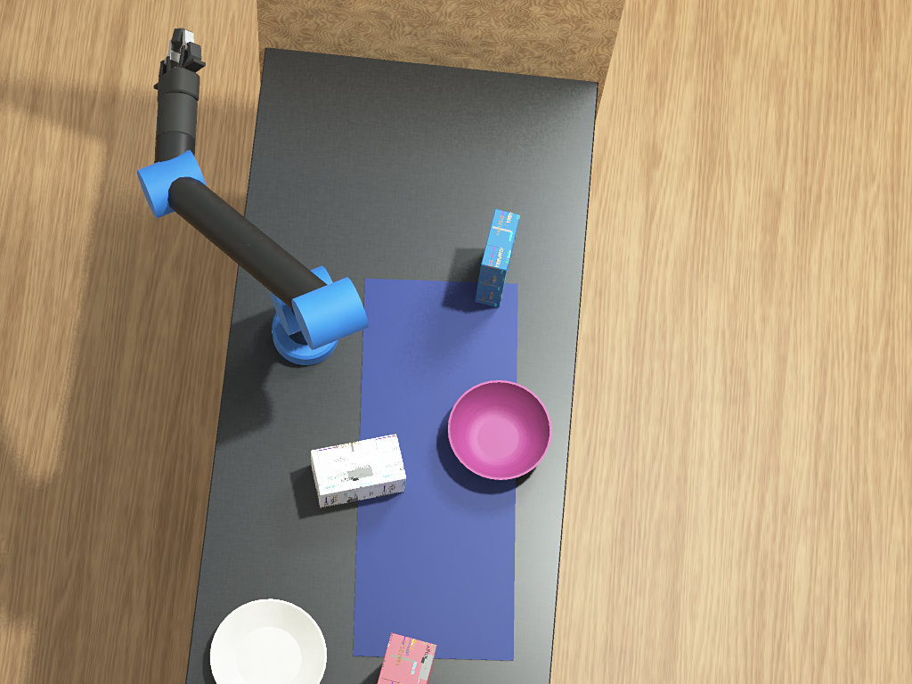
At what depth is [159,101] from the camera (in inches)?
155.69

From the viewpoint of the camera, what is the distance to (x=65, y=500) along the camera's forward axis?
4565mm

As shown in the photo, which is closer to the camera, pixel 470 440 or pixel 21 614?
pixel 470 440

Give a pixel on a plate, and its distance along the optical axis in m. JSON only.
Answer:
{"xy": [268, 646], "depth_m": 3.839}

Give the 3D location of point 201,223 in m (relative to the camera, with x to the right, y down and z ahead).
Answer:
(-0.362, -0.169, 3.826)

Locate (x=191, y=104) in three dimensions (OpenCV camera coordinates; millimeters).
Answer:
(-388, -349, 3950)

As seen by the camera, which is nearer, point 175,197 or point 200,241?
point 175,197

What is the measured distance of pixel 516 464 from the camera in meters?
3.937

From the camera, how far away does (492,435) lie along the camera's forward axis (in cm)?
395.6

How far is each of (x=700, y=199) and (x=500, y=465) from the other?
3.397 ft

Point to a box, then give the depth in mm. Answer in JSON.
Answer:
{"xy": [358, 470], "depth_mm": 3860}

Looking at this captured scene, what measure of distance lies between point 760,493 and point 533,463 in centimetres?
83.0

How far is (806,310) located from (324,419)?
1144 mm

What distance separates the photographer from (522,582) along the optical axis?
153.25 inches

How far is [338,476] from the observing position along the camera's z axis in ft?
12.649

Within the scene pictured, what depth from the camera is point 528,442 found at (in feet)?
12.967

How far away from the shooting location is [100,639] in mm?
4490

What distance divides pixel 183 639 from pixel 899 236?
1.455 m
